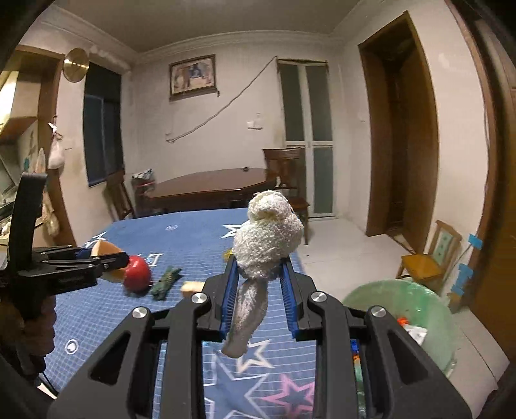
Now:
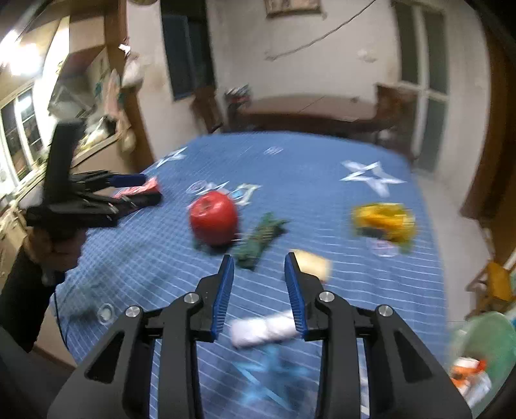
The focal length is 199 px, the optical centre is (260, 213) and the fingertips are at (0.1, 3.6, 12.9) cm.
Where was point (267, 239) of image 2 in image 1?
[169, 280]
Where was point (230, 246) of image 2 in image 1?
[148, 290]
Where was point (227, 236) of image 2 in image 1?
[146, 284]
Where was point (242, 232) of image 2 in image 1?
[154, 282]
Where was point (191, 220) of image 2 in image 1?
[121, 275]
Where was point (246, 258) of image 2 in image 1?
[158, 293]
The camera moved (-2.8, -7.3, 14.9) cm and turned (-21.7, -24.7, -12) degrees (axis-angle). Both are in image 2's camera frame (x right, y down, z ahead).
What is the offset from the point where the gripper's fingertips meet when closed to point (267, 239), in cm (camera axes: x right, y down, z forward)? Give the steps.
Same point in image 1: (169, 280)
Lens distortion: too large to triangulate
Depth by eye ≈ 26.3 cm
Right of the camera = (x - centre x) · depth / focal length = (267 - 260) · 26.3 / 199 = 0.9 cm
Down from the camera = (y - centre y) · depth / focal length = (239 - 213) · 26.3 / 199 = 3.4 cm
Offset = (right, down, depth) - fingertips = (0.9, 3.4, 26.3) - (0.1, 3.6, 12.9) = (0.8, -0.2, 13.4) cm
If I closed now, would that point be between the fingertips? no
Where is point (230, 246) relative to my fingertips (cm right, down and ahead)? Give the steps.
Same point in image 1: (148, 290)
Lens distortion: too large to triangulate
Depth by eye ≈ 28.0 cm
Right of the camera = (x - centre x) · depth / focal length = (230 - 260) · 28.0 / 199 = -4.2 cm
Down from the camera = (y - centre y) · depth / focal length = (246 - 213) · 28.0 / 199 = 4.6 cm
Offset = (right, down, depth) - fingertips = (-4.2, 4.6, 28.0) - (0.1, 3.6, 12.9) = (-4.3, 1.0, 15.1) cm
If I closed now, would that point be between the fingertips? no
